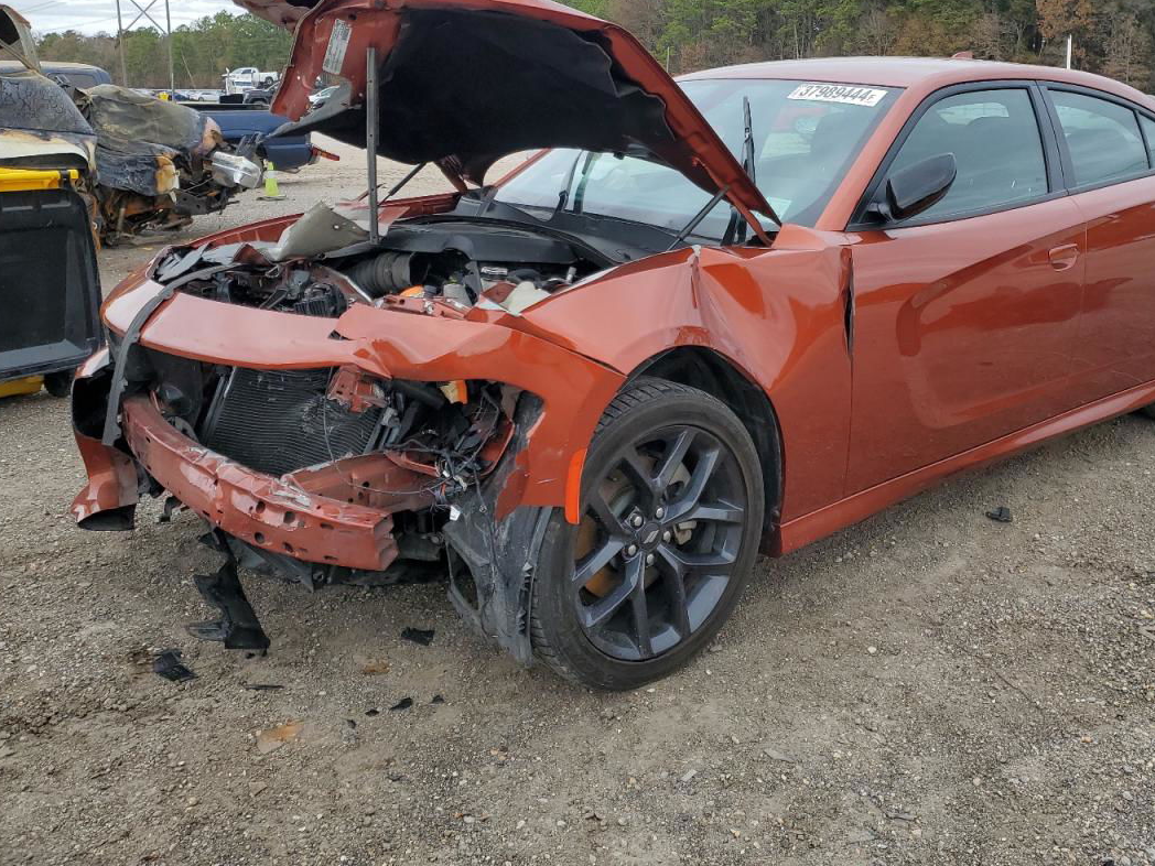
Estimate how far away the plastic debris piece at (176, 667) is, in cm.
284.2
